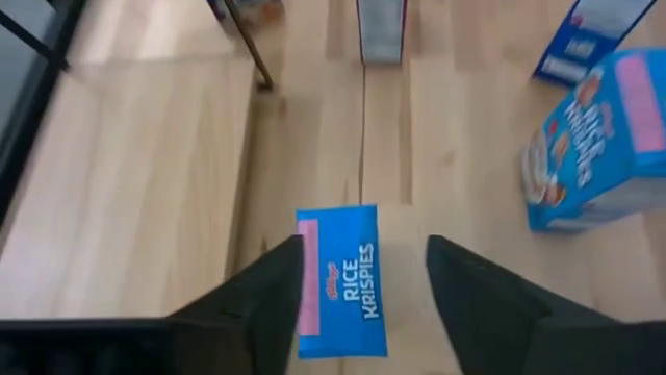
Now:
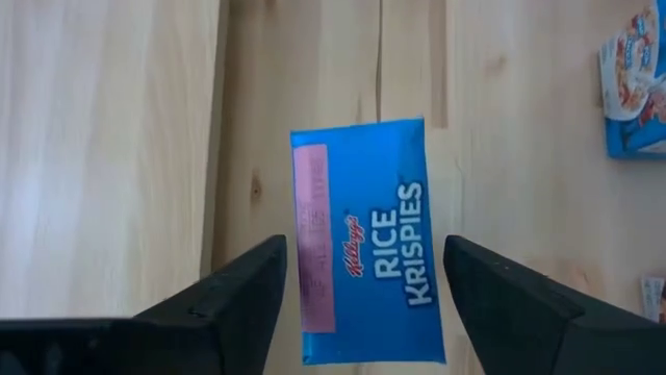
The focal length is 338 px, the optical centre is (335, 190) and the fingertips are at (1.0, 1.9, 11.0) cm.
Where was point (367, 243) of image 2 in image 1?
[340, 279]
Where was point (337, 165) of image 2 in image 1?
[324, 231]
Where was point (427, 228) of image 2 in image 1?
[377, 271]
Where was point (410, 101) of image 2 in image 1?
[385, 184]
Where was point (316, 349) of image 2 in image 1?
[307, 346]
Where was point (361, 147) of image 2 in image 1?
[338, 222]
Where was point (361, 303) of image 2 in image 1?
[335, 316]
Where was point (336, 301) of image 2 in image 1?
[320, 315]
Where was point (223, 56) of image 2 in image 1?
[247, 149]
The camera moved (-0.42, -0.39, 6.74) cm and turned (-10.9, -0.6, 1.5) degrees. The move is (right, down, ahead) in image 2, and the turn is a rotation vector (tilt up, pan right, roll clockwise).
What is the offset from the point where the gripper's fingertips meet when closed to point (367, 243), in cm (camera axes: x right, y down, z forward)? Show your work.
Same point in image 1: (340, 279)
Lens distortion: small
With the camera's turn undone = (340, 279) rotated by (10.9, 0.6, -1.5) degrees = (345, 213)
Parallax in y = 213 − 243 = -30 px
Pixels from centre = 213 − 190 = 23 px
Depth = (focal length × move down − pixels from centre × move ahead) / parallax = (338 × (-0.39) − 23 × 6.74) / (-30) = (-131.82 − 155.02) / (-30) = -286.84 / (-30) = 9.6 cm
Right of the camera = (x − centre x) × depth / focal length = (367 − 335) × 9.6 / 338 = 0.9 cm
Down from the camera = (y − centre y) × depth / focal length = (243 − 190) × 9.6 / 338 = 1.5 cm
Offset = (right, down, depth) − fingertips = (0.9, 1.5, 9.6) − (1.0, 1.9, 11.0) = (-0.1, -0.4, -1.4) cm
Would the fingertips close on that exact spot? yes
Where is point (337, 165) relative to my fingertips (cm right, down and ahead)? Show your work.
Same point in image 1: (324, 231)
Lens distortion: small
With the camera's turn undone = (324, 231) rotated by (10.9, 0.6, -1.5) degrees = (328, 167)
Parallax in x = 328 − 337 = -9 px, too small to triangulate
Estimated depth ≈ 9.9 cm
Right of the camera = (x − centre x) × depth / focal length = (337 − 335) × 9.9 / 338 = 0.1 cm
Down from the camera = (y − centre y) × depth / focal length = (165 − 190) × 9.9 / 338 = -0.7 cm
Offset = (right, down, depth) − fingertips = (0.1, -0.7, 9.9) − (1.0, 1.9, 11.0) = (-0.9, -2.6, -1.1) cm
Would the fingertips close on that exact spot? no
